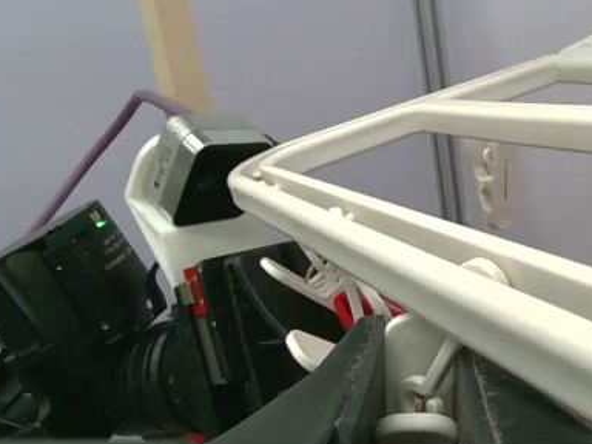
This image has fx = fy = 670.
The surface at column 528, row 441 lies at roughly 7.4 cm from the camera.
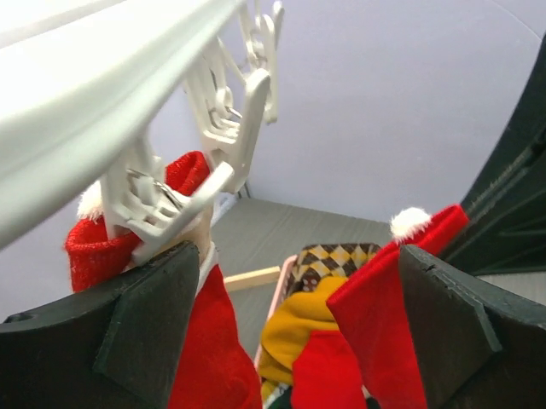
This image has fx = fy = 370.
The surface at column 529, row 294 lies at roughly 50.6 cm from the camera.
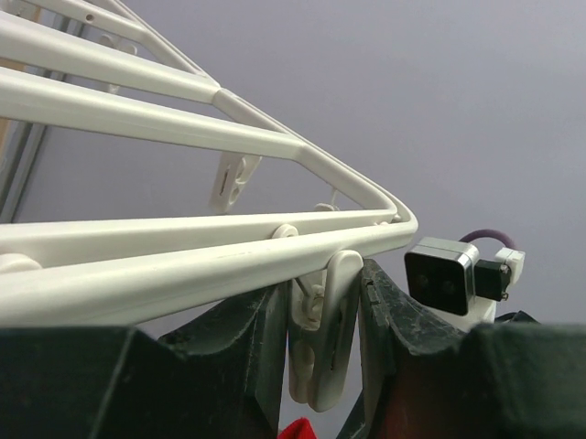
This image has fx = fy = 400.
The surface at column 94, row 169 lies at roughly 64.5 cm from the camera.
